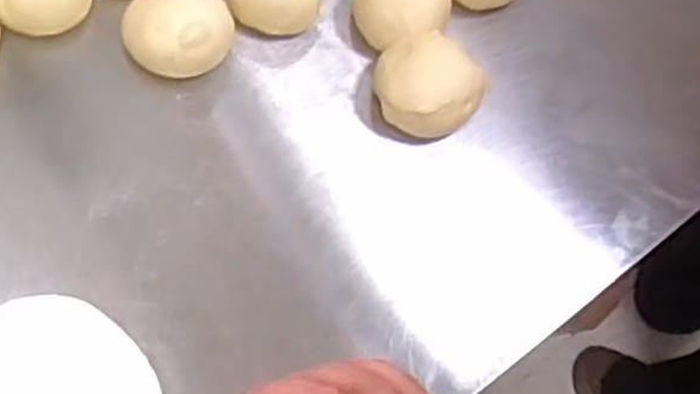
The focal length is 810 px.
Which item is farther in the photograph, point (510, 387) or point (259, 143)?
point (510, 387)

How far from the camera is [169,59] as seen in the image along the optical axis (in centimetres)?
50.3

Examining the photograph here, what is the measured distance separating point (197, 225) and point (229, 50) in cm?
12.8

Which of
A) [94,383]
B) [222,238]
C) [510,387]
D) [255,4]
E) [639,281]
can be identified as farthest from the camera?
[639,281]

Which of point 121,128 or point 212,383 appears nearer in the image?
point 212,383

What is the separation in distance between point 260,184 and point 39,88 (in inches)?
6.36

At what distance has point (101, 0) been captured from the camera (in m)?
0.545

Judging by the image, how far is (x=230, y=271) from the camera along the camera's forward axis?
470mm

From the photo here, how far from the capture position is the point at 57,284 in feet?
1.474

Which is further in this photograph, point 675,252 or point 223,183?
point 675,252

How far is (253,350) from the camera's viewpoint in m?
0.457

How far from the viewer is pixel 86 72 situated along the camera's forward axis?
52.1 centimetres

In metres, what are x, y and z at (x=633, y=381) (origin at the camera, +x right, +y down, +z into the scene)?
(0.450, 0.302, 1.385)

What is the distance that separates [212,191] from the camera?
49.0 centimetres

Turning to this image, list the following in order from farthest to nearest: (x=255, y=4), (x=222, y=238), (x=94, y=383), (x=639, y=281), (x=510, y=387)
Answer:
(x=639, y=281) → (x=510, y=387) → (x=255, y=4) → (x=222, y=238) → (x=94, y=383)

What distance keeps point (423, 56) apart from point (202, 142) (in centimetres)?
14.8

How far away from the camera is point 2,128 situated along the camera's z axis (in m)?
0.492

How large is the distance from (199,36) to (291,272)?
158 mm

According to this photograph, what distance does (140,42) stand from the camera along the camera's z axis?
501 millimetres

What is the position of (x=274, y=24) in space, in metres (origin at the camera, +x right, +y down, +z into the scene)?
(-0.052, -0.113, 0.542)

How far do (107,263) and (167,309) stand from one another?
4.6 cm

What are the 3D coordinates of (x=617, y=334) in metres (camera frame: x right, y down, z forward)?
(0.427, 0.229, 1.400)

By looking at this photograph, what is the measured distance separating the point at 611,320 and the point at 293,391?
41.98 inches
